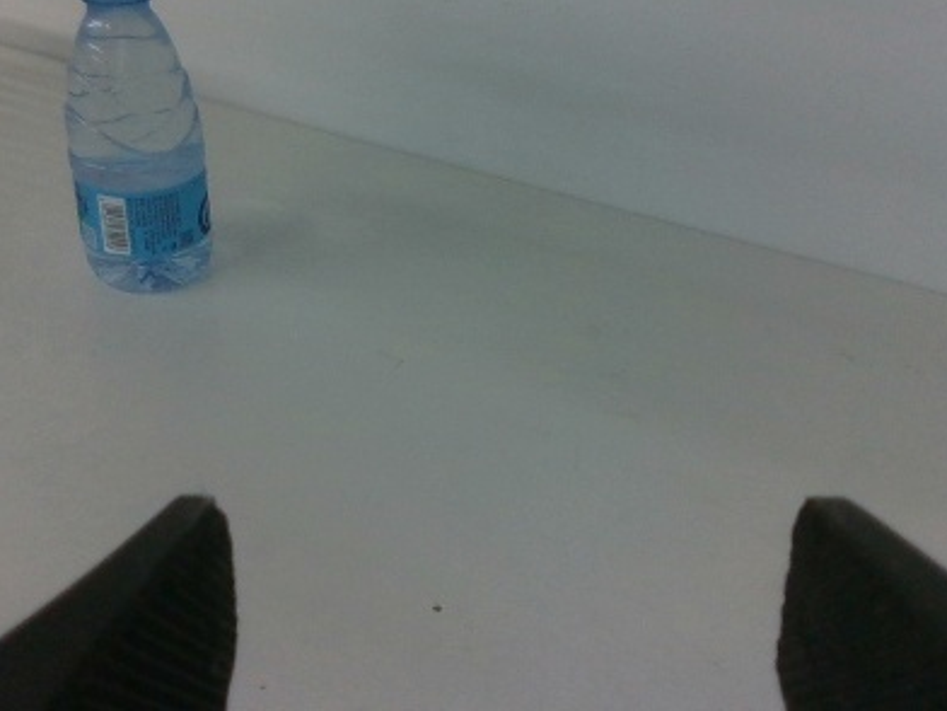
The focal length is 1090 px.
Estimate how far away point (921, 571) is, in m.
0.097
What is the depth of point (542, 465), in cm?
47.0
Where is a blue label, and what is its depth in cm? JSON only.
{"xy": [146, 226], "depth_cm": 54.7}
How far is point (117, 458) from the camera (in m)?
0.459
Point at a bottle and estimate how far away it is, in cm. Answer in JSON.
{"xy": [134, 114], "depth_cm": 52.3}
